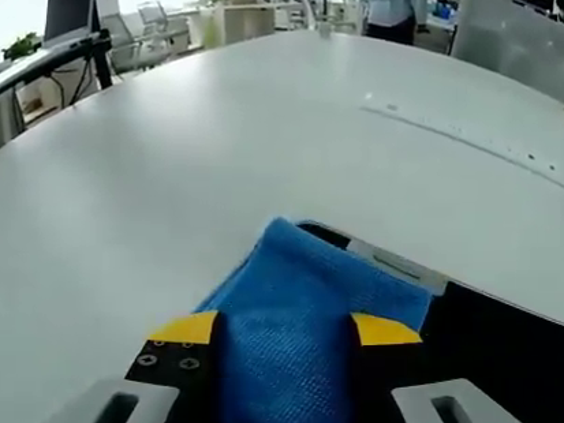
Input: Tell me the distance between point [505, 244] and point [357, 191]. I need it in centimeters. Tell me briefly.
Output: Looks like 13 centimeters.
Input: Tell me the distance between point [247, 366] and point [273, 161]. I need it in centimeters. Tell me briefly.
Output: Looks like 18 centimeters.
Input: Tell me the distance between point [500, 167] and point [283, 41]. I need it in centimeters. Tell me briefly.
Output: Looks like 65 centimeters.
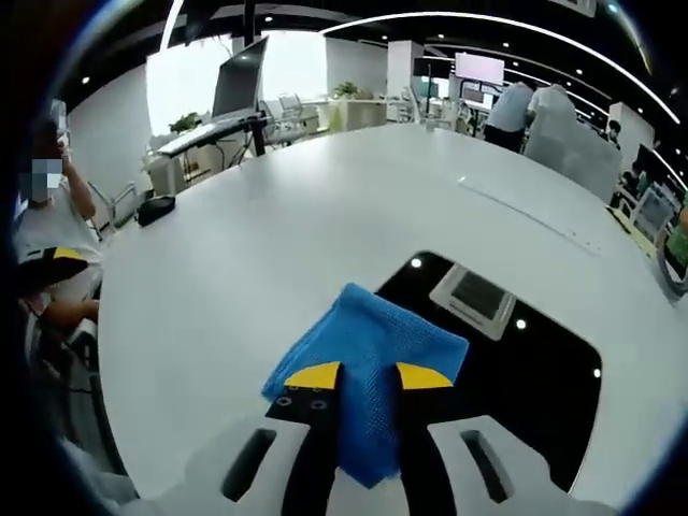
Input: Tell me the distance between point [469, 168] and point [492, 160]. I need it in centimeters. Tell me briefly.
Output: Looks like 17 centimeters.
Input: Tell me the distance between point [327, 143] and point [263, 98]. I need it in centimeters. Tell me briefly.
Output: Looks like 448 centimeters.
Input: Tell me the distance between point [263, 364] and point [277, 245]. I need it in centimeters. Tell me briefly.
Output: Looks like 13 centimeters.
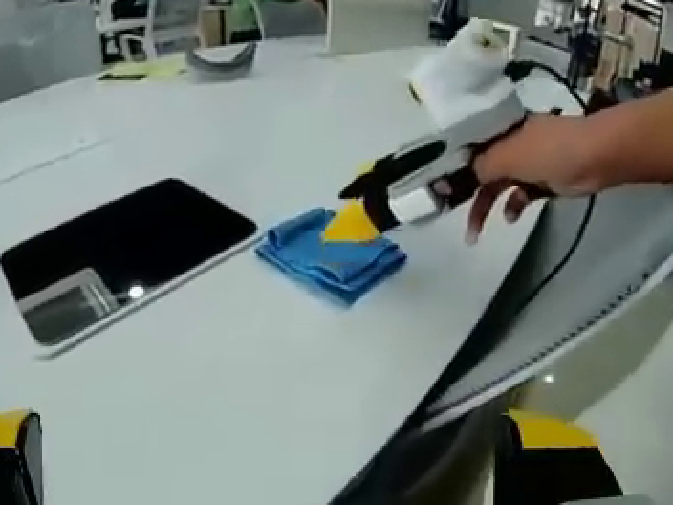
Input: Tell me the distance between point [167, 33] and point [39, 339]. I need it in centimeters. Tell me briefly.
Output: Looks like 283 centimeters.
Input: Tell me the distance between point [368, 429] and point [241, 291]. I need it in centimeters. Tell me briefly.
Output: Looks like 15 centimeters.
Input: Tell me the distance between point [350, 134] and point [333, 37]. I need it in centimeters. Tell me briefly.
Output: Looks like 70 centimeters.
